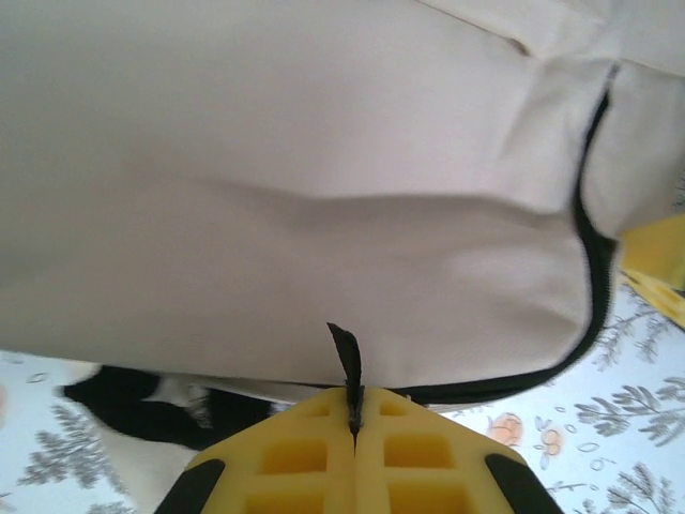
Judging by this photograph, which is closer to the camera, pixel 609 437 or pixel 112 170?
pixel 112 170

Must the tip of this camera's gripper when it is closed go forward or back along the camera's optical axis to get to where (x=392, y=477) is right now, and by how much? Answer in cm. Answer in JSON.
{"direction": "back", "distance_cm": 3.5}

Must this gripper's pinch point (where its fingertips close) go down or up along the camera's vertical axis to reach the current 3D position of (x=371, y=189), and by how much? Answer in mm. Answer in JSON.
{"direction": "up", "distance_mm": 64}

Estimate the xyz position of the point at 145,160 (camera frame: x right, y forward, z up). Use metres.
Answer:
(-0.081, 0.168, 0.039)

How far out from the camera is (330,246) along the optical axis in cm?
18.3

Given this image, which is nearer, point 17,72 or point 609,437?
point 17,72

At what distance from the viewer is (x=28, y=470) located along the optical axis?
0.540ft

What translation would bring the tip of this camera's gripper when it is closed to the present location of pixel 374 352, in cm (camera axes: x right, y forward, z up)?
(1.1, 9.2, -0.8)

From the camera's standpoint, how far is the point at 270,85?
174 millimetres

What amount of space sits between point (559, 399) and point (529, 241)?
8.2 cm

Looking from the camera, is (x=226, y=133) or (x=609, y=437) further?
(x=609, y=437)

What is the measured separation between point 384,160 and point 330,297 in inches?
2.52

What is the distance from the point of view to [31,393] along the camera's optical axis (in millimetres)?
164

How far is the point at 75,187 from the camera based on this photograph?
0.538 feet

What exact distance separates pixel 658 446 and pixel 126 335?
0.27m

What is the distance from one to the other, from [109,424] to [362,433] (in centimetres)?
14.1

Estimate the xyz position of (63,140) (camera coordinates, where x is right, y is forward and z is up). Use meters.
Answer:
(-0.111, 0.163, 0.046)

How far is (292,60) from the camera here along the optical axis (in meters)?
0.17

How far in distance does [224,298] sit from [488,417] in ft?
0.45

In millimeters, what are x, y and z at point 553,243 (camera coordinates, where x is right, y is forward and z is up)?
(102, 203, 7)

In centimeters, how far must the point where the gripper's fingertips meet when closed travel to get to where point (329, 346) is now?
8.8

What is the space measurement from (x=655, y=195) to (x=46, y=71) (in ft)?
0.93

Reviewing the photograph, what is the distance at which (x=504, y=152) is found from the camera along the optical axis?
0.630 ft

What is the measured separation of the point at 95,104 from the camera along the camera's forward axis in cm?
16.4

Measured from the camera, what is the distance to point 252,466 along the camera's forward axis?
62 mm
